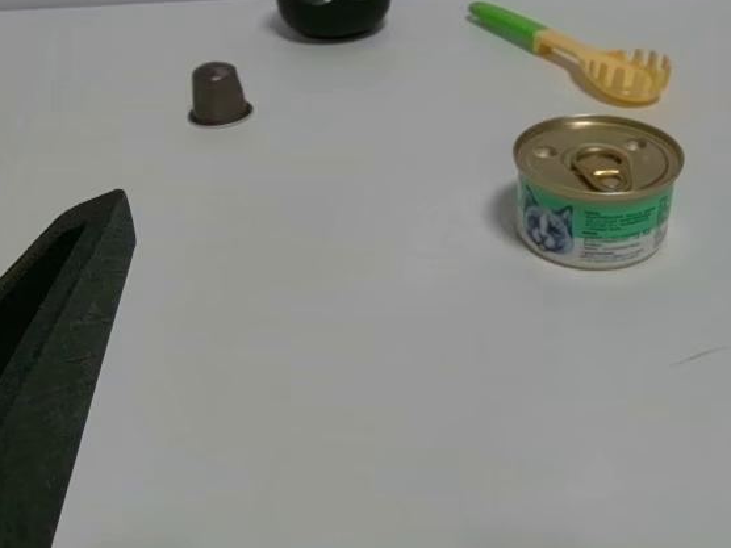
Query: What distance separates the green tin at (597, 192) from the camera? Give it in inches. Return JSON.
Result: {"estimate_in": 13}
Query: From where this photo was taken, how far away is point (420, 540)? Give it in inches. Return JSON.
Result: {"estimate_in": 10}
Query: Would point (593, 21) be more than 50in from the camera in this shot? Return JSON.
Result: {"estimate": false}
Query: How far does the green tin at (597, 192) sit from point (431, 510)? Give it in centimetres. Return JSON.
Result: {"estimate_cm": 15}
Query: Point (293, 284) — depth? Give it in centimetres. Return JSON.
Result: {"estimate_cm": 35}
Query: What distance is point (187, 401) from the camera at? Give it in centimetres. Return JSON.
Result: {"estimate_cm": 30}
